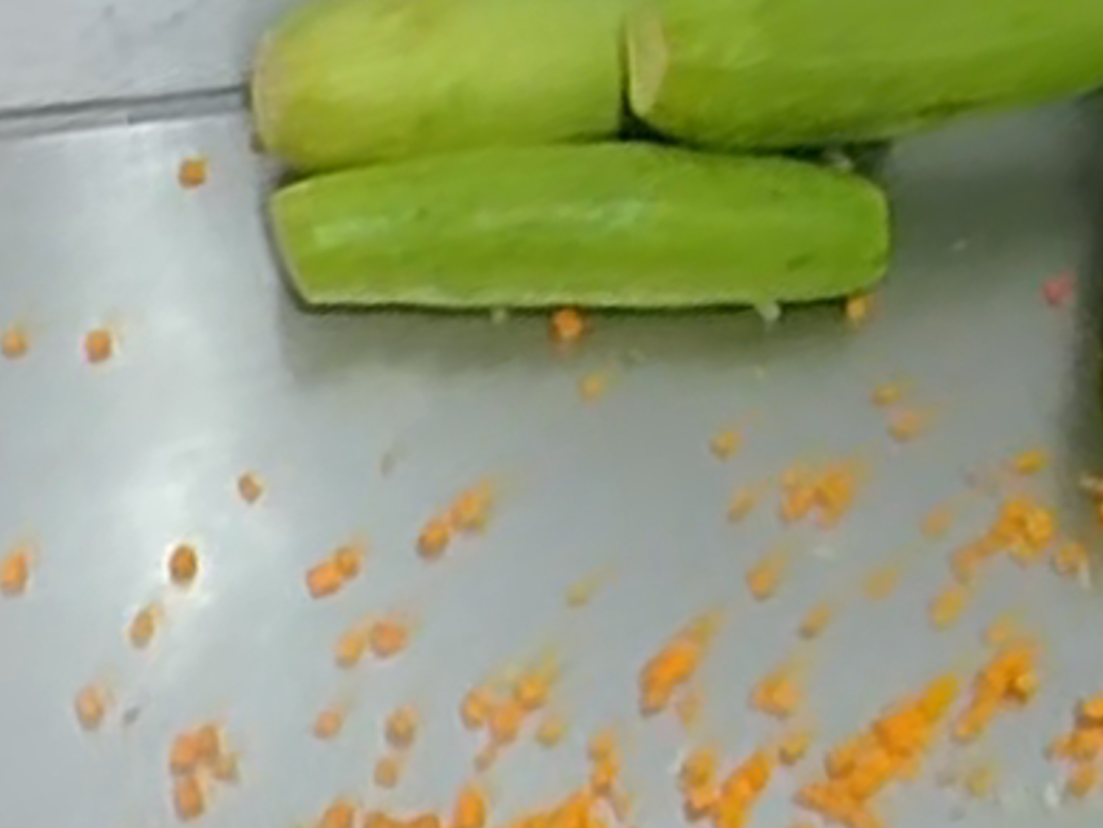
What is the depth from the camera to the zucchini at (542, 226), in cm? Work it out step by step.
Edges: (266, 222), (891, 222)
Physical size across the line of sight ≈ 21.5 cm
Apparent size = 891 - 266 = 625 px
Focal length ≈ 2240 px
Distance = focal length · physical size / apparent size = 2240 · 21.5 / 625 = 77.1 cm
